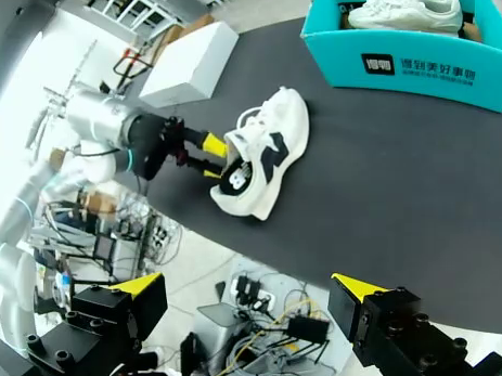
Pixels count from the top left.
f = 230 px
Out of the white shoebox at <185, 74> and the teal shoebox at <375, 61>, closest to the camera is the teal shoebox.
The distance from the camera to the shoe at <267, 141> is 414 millimetres.
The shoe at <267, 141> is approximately 136 millimetres in width.
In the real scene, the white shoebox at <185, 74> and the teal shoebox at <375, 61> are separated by 551 millimetres, point to point.
